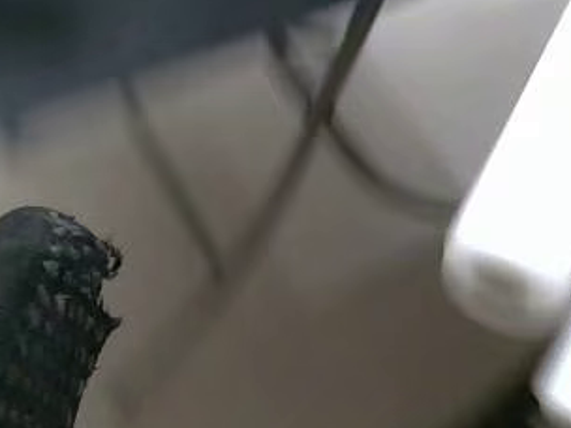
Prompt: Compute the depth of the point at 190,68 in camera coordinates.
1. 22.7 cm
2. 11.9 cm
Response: 1

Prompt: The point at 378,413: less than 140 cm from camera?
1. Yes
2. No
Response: 1

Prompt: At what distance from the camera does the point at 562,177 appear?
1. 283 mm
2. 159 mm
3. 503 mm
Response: 2

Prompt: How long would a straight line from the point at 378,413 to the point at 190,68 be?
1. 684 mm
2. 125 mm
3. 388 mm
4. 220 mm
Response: 1

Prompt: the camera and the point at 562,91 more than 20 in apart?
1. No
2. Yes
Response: 1

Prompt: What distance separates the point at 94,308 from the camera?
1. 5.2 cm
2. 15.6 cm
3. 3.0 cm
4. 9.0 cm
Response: 4

